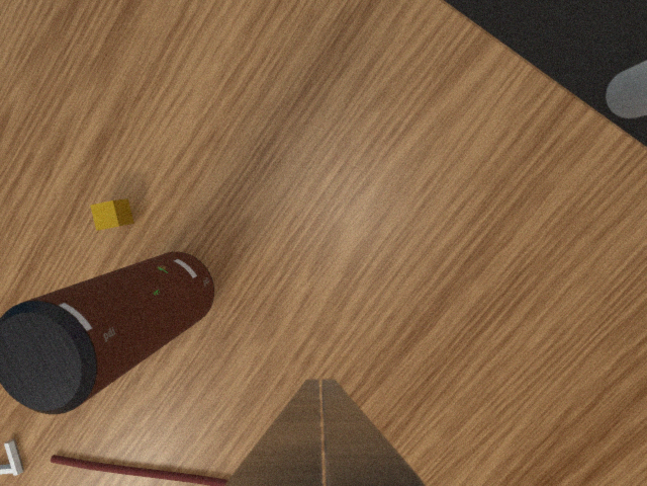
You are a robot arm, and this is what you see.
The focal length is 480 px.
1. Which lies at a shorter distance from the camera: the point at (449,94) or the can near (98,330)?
can near (98,330)
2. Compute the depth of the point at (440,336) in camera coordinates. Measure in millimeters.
308
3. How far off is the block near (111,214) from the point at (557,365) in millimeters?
305
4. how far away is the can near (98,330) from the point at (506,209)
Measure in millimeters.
233
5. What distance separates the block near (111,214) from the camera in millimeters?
319
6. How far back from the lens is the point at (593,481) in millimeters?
304
